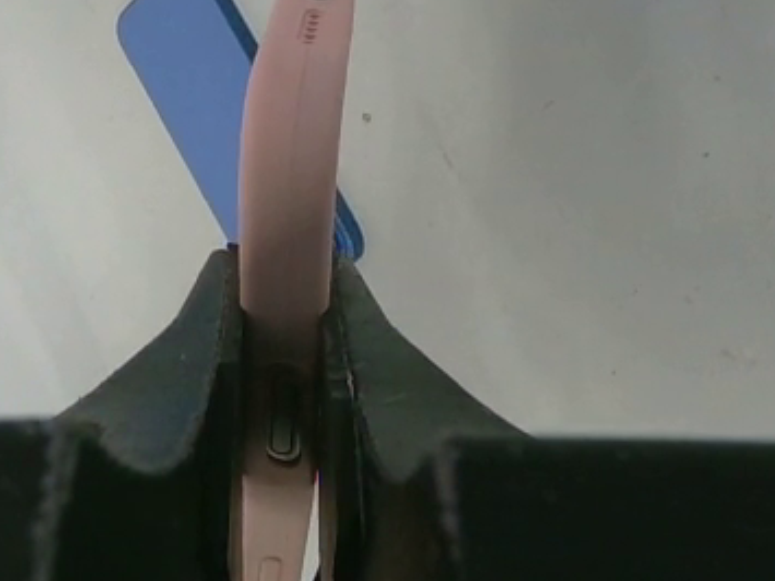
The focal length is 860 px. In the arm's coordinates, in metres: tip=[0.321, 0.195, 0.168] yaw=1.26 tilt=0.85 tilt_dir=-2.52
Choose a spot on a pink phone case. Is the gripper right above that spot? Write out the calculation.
Pink phone case: at (291, 132)
Where the gripper would land: (642, 73)
Gap right in the picture ~ 0.020 m, after correcting for the viewing angle (in raw pixels, the point is left of the landing spot)
Gap up in the picture ~ 0.038 m, after correcting for the viewing angle (in raw pixels, the point is below the landing spot)
Picture right, in the arm's axes = (cos(yaw), sin(yaw)) = (cos(1.26), sin(1.26)) = (0.306, 0.952)
Picture up, in the arm's axes = (-sin(yaw), cos(yaw)) = (-0.952, 0.306)
Move = gap right * picture right + gap up * picture up = 0.020 * (0.306, 0.952) + 0.038 * (-0.952, 0.306) = (-0.030, 0.031) m
Target = tip + move = (0.321, 0.195) + (-0.030, 0.031) = (0.291, 0.226) m
Distance to move = sqrt((-0.030)**2 + 0.031**2) = 0.043 m
Lined up (within 0.02 m)? 0.043 >= 0.02, so no
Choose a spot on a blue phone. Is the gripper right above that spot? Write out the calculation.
Blue phone: at (188, 44)
Where the gripper would land: (642, 73)
Gap right in the picture ~ -0.186 m
Gap up in the picture ~ -0.021 m, after correcting for the viewing angle (in raw pixels, the point is above the landing spot)
Picture right, in the arm's axes = (cos(yaw), sin(yaw)) = (cos(1.26), sin(1.26)) = (0.306, 0.952)
Picture up, in the arm's axes = (-sin(yaw), cos(yaw)) = (-0.952, 0.306)
Move = gap right * picture right + gap up * picture up = -0.186 * (0.306, 0.952) + (-0.021) * (-0.952, 0.306) = (-0.037, -0.183) m
Target = tip + move = (0.321, 0.195) + (-0.037, -0.183) = (0.284, 0.012) m
Distance to move = sqrt((-0.037)**2 + (-0.183)**2) = 0.187 m
Lined up (within 0.02 m)? 0.187 >= 0.02, so no
